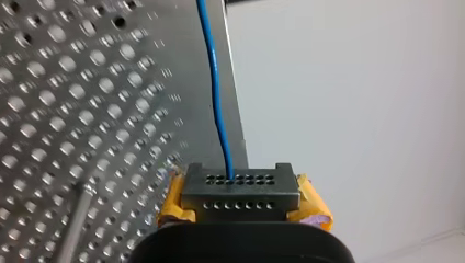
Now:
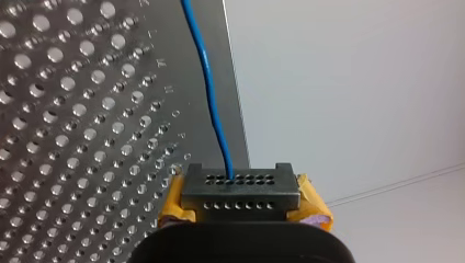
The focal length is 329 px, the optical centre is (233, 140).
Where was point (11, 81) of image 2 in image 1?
out of view
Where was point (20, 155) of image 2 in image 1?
out of view
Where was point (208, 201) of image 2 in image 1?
moved
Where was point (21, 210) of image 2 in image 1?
out of view
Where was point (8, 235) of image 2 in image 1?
out of view
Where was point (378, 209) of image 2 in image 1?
out of view
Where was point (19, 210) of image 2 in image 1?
out of view
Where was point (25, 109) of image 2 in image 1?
out of view
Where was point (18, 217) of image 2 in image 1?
out of view
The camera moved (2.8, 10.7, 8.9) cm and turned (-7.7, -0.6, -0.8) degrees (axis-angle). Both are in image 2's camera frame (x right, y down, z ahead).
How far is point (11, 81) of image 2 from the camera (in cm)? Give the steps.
Same point in image 1: out of view, so can't triangulate
Estimated depth: about 21.1 cm
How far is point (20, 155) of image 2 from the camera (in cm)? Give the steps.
Same point in image 1: out of view, so can't triangulate
Estimated depth: about 23.6 cm
